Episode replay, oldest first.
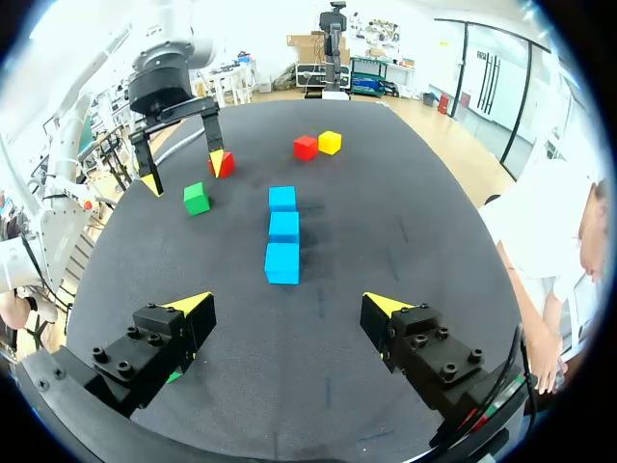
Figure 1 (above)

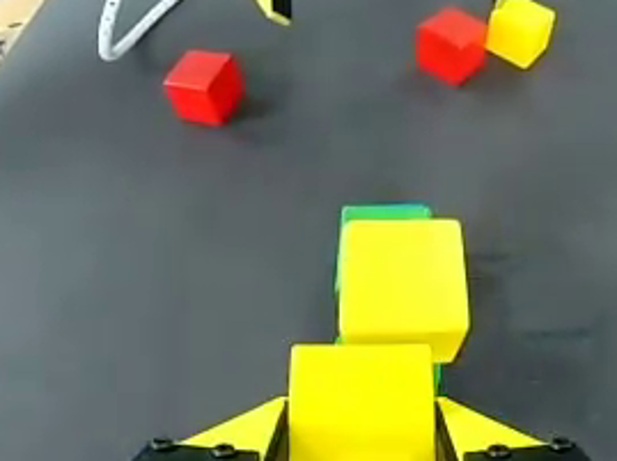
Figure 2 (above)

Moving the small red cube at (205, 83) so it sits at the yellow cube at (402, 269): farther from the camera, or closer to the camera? closer
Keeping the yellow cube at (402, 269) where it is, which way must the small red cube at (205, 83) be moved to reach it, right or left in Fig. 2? right
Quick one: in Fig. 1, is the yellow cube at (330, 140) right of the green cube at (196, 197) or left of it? right
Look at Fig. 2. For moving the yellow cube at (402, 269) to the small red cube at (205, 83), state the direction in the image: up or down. up
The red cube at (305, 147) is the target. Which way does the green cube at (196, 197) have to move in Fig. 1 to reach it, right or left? right
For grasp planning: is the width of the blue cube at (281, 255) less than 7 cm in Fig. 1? Yes
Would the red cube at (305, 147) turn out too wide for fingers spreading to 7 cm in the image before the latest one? No
